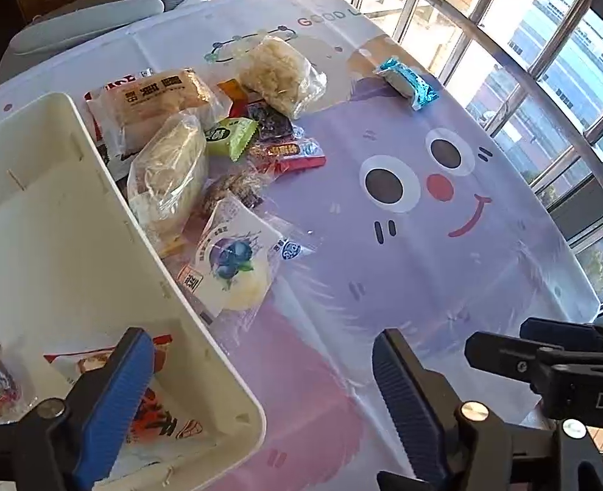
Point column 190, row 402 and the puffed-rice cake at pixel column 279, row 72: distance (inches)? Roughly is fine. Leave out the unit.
12
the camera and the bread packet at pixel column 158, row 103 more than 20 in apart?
no
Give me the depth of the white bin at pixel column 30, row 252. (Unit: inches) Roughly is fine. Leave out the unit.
11
